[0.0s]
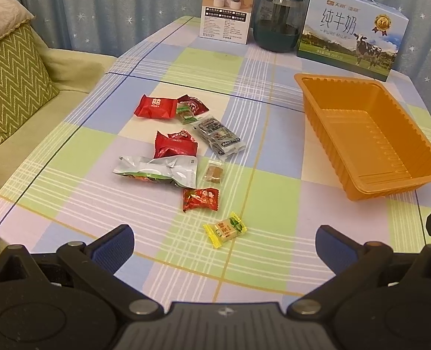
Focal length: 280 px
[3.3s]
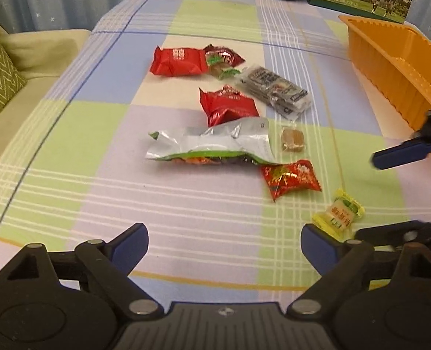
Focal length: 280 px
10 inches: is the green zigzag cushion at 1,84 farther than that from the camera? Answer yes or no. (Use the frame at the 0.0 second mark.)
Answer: Yes
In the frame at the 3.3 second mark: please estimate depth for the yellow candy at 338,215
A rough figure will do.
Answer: 8 inches
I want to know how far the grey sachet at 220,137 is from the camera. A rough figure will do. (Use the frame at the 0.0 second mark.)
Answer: 16 inches
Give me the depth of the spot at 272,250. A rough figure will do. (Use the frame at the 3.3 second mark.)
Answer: 8 inches
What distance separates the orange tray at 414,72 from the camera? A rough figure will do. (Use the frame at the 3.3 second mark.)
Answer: 15 inches
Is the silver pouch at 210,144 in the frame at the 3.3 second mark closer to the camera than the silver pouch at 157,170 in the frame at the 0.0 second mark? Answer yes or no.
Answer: Yes
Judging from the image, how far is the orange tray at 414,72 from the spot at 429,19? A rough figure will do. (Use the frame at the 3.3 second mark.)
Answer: 22 inches
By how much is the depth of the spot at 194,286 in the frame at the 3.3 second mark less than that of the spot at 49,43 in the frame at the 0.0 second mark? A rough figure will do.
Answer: 35 inches
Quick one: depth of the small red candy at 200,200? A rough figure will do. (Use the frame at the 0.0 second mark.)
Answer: 13 inches
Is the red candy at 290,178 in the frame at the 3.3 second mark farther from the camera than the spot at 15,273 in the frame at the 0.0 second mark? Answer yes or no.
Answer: Yes
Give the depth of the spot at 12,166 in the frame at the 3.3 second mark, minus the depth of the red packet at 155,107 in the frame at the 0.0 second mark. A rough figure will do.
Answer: -9 inches
